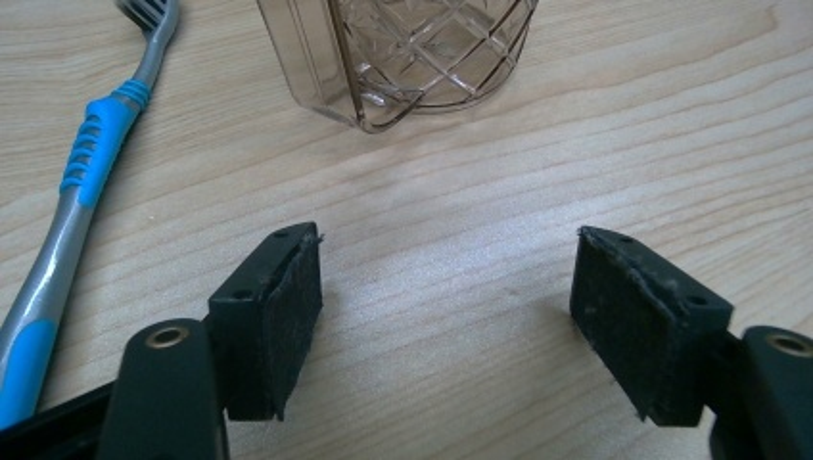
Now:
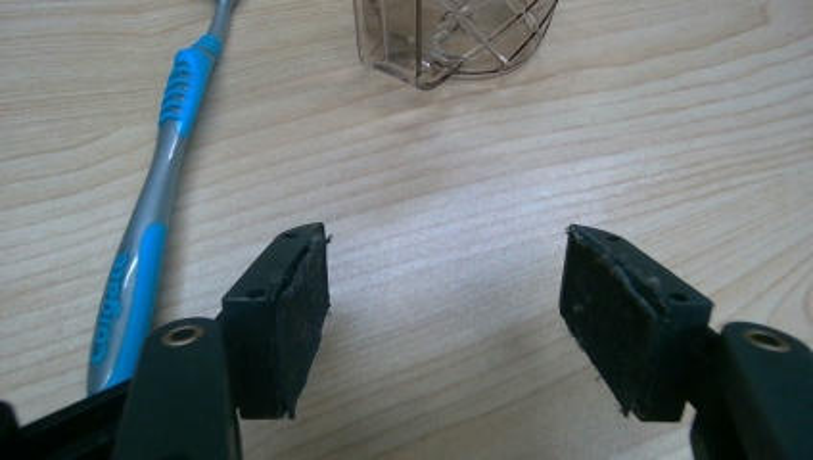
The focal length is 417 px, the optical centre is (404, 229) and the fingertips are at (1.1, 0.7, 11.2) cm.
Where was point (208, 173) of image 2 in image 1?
[122, 245]
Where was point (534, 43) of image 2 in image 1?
[506, 67]
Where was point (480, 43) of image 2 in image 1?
[439, 73]
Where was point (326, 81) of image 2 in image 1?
[269, 125]
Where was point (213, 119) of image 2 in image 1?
[135, 178]
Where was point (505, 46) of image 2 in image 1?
[470, 74]
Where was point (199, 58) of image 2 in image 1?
[116, 108]
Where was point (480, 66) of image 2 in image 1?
[444, 97]
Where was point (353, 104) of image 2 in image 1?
[297, 151]
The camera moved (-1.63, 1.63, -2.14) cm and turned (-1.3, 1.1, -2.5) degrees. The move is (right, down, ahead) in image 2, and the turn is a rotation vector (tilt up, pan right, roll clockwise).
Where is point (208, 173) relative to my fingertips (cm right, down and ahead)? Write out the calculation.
Match in image 1: (122, 245)
Lens distortion: small
With the camera's turn undone = (122, 245) rotated by (1.3, -1.1, 2.5) degrees = (110, 223)
Disparity in x = 110 − 208 = -98 px
Pixels from centre = 110 − 404 = -294 px
Depth = (focal length × move right − pixels from centre × move ahead) ÷ disparity = (417 × (-1.63) − (-294) × (-2.14)) ÷ (-98) = (-679.71 − 629.16) ÷ (-98) = -1308.87 ÷ (-98) = 13.4 cm
Right of the camera = (x − centre x) × depth ÷ focal length = (208 − 404) × 13.4 ÷ 417 = -6.3 cm
Down from the camera = (y − centre y) × depth ÷ focal length = (173 − 229) × 13.4 ÷ 417 = -1.8 cm
Offset = (right, down, depth) − fingertips = (-6.3, -1.8, 13.4) − (1.1, 0.7, 11.2) = (-7.4, -2.5, 2.2) cm
Would the fingertips close on that exact spot? no
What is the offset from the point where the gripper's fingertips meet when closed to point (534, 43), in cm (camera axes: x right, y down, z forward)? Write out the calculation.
Match in image 1: (506, 67)
Lens distortion: small
With the camera's turn undone = (506, 67) rotated by (1.3, -1.1, 2.5) degrees = (506, 61)
Disparity in x = 506 − 534 = -28 px
Pixels from centre = 506 − 404 = 102 px
Depth = (focal length × move right − pixels from centre × move ahead) ÷ disparity = (417 × (-1.63) − 102 × (-2.14)) ÷ (-28) = (-679.71 − (-218.28)) ÷ (-28) = -461.43 ÷ (-28) = 16.5 cm
Right of the camera = (x − centre x) × depth ÷ focal length = (534 − 404) × 16.5 ÷ 417 = 5.1 cm
Down from the camera = (y − centre y) × depth ÷ focal length = (43 − 229) × 16.5 ÷ 417 = -7.4 cm
Offset = (right, down, depth) − fingertips = (5.1, -7.4, 16.5) − (1.1, 0.7, 11.2) = (4.0, -8.1, 5.3) cm
Would the fingertips close on that exact spot? no
